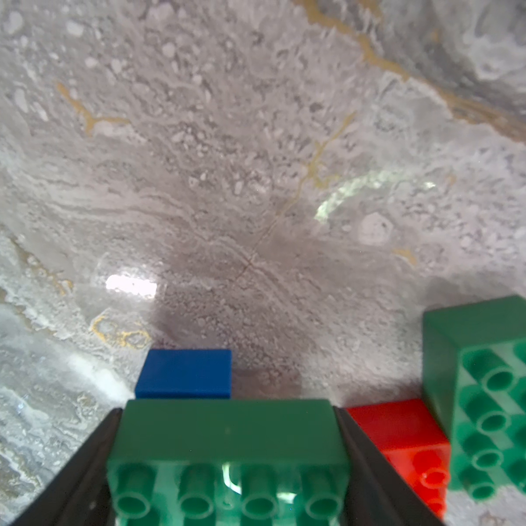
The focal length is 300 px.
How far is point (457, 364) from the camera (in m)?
0.090
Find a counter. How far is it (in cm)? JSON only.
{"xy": [213, 183], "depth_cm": 8.9}
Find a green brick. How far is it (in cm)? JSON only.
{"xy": [225, 449], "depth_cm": 7.8}
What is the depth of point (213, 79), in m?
0.079
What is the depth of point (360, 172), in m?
0.087
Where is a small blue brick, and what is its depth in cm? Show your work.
Pixel: (183, 373)
Opposite edges: (140, 374), (231, 374)
Size in pixels = 231 - 140 = 91 px
True size ≈ 3.1 cm
Distance = focal length · true size / size in pixels = 300 · 3.1 / 91 = 10.2 cm
